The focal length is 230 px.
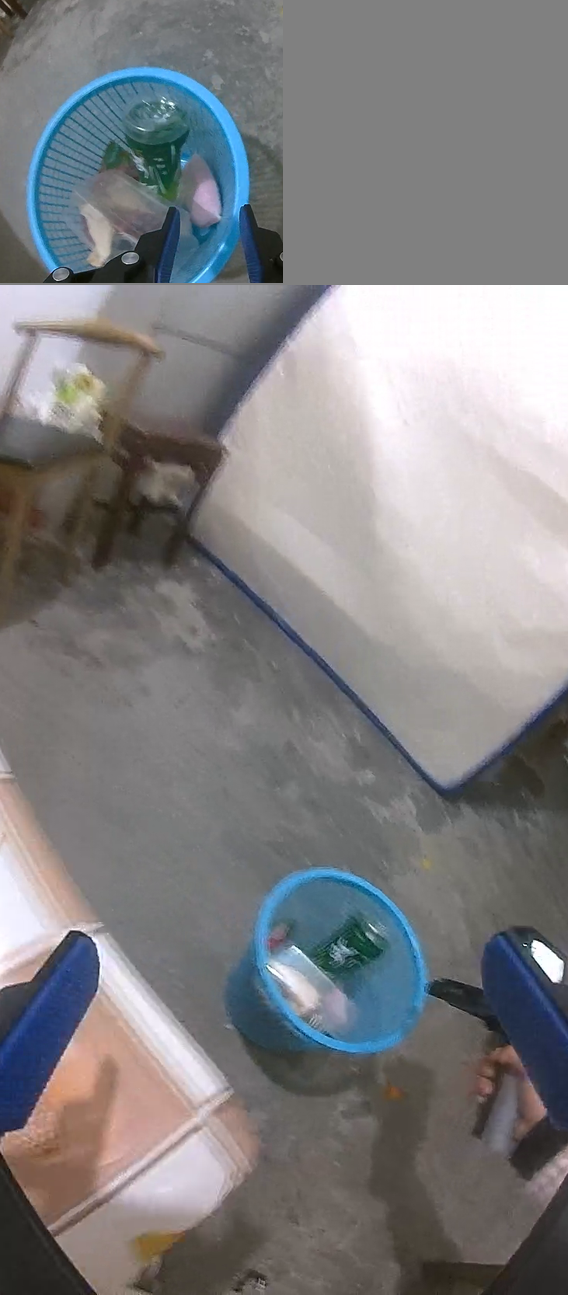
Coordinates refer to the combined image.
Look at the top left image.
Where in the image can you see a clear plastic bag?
(125, 200)

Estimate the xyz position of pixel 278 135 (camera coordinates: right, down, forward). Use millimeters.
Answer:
(229, -13, 342)

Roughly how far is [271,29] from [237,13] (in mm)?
103

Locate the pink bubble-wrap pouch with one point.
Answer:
[204,193]

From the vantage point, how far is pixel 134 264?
0.251ft

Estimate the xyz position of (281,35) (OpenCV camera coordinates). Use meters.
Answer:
(0.294, -0.251, 0.415)

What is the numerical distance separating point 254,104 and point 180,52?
0.701ft

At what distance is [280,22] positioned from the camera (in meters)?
0.430

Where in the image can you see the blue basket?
(53, 151)

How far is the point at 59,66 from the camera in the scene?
0.665m

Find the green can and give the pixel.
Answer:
(157, 143)

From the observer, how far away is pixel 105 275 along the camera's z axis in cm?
7.1

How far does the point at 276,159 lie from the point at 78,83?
503mm

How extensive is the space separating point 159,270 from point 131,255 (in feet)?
0.040

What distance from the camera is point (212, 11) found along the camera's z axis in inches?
20.29

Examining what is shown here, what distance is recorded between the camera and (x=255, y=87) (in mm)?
390

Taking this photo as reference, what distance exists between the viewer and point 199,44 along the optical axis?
485mm

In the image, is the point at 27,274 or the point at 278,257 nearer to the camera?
the point at 278,257

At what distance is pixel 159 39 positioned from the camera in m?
0.540

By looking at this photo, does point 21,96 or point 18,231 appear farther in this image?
point 21,96

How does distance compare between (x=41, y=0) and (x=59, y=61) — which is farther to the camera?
(x=41, y=0)
